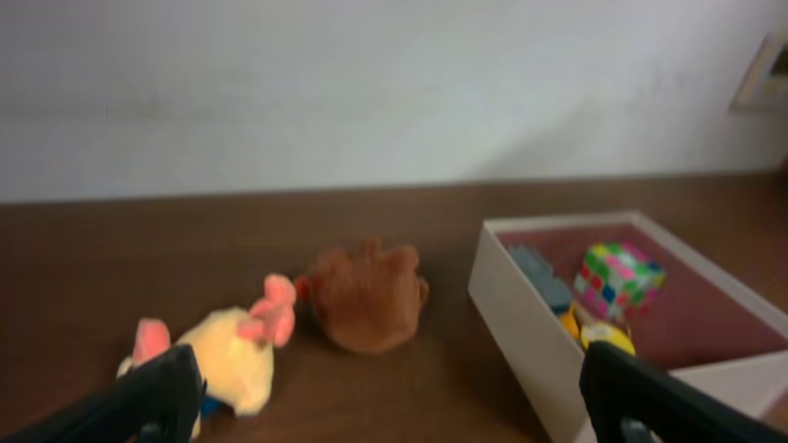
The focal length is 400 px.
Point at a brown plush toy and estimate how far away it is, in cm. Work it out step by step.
Position in the image: (362, 287)
Endpoints: (351, 252), (382, 350)
Apparent size = sqrt((382 - 351)^2 + (350 - 252)^2) = 103 px
Real size ≈ 9.3 cm
Distance from the camera = focal length * real size / apparent size = 400 * 9.3 / 103 = 36.1 cm
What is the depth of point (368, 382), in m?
0.344
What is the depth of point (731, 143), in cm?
80.2
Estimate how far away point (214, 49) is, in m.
0.510
